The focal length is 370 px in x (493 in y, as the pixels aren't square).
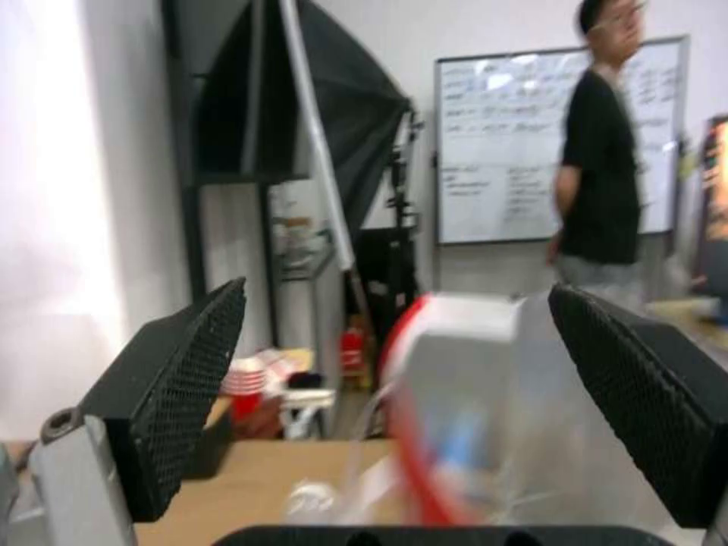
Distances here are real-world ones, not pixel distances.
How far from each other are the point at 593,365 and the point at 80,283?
88.5 cm

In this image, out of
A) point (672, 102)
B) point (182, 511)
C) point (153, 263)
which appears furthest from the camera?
point (672, 102)

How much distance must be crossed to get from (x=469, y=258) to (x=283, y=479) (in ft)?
7.311

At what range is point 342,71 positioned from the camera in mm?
1169

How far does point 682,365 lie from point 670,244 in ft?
10.029

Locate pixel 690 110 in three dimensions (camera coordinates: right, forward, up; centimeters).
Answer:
(203.9, 230.1, 77.3)

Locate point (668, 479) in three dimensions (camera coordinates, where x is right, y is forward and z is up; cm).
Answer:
(6.3, 7.6, -3.2)

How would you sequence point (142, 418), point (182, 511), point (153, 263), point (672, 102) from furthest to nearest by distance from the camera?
point (672, 102) → point (153, 263) → point (182, 511) → point (142, 418)

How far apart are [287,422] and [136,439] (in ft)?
3.617

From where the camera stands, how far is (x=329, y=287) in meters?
2.181

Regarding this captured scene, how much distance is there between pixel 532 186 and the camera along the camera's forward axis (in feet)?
7.705

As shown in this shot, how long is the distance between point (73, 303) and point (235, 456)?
400mm

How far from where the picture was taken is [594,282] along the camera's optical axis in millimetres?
1504

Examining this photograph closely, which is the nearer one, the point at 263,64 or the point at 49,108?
the point at 49,108

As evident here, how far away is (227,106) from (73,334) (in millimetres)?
474

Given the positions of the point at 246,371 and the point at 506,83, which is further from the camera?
the point at 506,83

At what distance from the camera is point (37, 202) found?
70.4 cm

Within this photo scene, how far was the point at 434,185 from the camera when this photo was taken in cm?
251.8

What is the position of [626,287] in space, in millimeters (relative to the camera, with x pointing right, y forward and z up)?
(1065, 1500, -41)

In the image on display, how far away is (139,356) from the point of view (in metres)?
0.081

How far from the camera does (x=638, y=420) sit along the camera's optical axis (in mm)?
84

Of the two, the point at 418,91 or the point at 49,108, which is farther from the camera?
the point at 418,91

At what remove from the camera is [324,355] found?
6.676 feet
